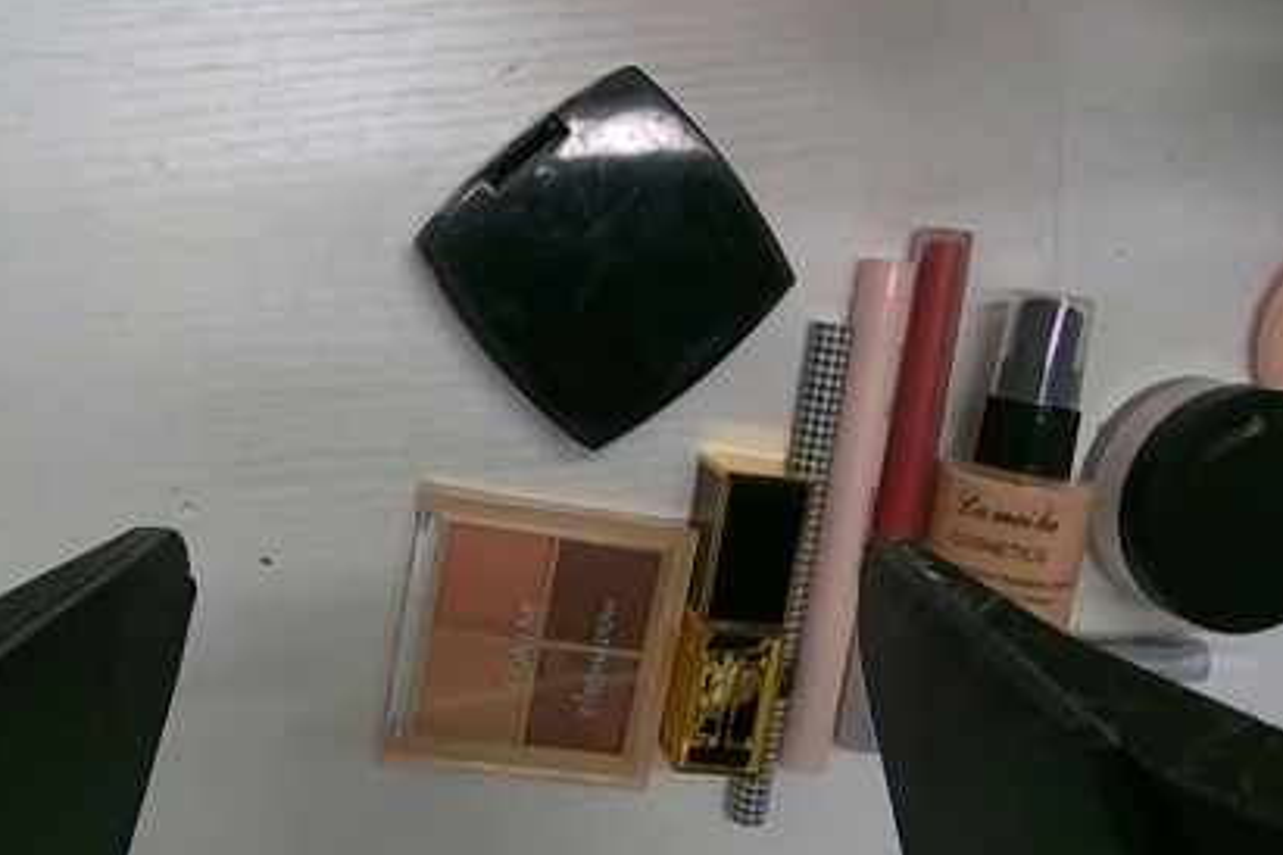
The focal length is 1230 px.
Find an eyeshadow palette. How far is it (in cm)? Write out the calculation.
Pixel: (538, 635)
Endpoints: (399, 618), (671, 661)
Span in pixels = √((671 - 399)² + (661 - 618)²) = 275 px
Actual span ≈ 6.7 cm
Distance = focal length · actual span / span in pixels = 1230 · 6.7 / 275 = 30.0 cm
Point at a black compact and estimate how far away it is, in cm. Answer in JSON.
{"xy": [607, 254], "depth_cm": 26.9}
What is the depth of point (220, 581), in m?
0.287
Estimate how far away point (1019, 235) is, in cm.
30.5
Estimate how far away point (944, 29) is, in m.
0.293
